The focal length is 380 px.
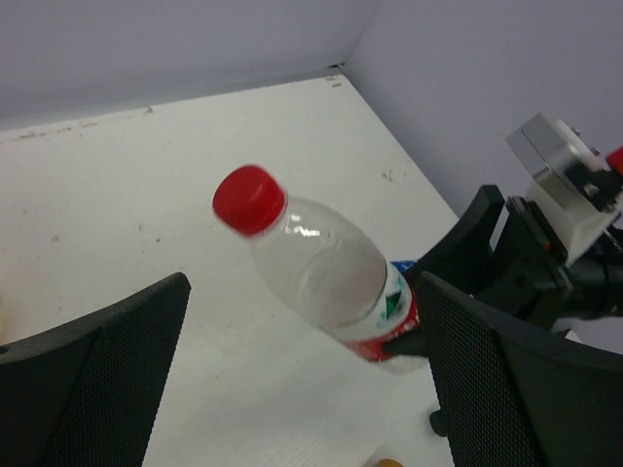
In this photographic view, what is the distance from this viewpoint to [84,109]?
0.520 m

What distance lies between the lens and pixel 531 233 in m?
0.224

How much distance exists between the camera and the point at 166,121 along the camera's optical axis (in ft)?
1.860

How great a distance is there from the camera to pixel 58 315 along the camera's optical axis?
15.36 inches

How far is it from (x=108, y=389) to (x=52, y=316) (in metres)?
0.371

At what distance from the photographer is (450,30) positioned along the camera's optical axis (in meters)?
0.693

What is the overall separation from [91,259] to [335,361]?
32.2cm

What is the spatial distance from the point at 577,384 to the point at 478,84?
74.4 cm

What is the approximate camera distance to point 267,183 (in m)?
0.178

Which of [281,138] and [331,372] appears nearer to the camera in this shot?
[331,372]

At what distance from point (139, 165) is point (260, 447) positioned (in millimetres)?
386

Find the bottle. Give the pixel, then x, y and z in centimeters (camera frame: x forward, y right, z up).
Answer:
(326, 272), at (20.1, 0.5, -1.9)

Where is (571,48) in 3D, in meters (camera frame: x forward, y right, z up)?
(0.581, 0.393, 0.292)

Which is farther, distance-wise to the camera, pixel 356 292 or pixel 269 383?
pixel 269 383

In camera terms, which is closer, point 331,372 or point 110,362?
point 110,362

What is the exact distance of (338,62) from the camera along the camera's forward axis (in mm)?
848

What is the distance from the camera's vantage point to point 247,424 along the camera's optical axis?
1.372 ft

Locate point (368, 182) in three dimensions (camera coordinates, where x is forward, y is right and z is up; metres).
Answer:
(0.697, 0.093, 0.099)
